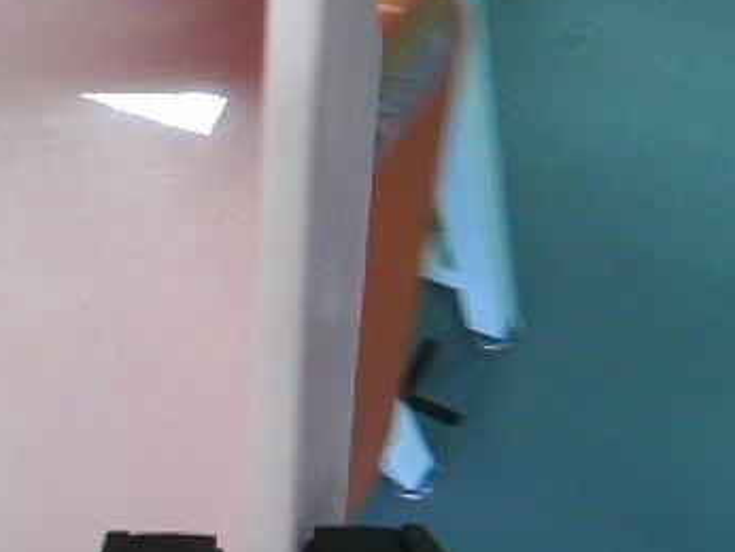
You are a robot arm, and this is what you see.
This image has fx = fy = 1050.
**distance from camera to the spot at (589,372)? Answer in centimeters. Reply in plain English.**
118.2 centimetres or so.

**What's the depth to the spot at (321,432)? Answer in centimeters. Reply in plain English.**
Roughly 13.9 centimetres.

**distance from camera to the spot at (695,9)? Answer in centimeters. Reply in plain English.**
It's about 128.8 centimetres away.

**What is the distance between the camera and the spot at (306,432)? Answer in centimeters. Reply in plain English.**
12.3 centimetres or so.

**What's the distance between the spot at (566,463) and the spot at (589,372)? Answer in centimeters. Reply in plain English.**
It's about 11.1 centimetres.

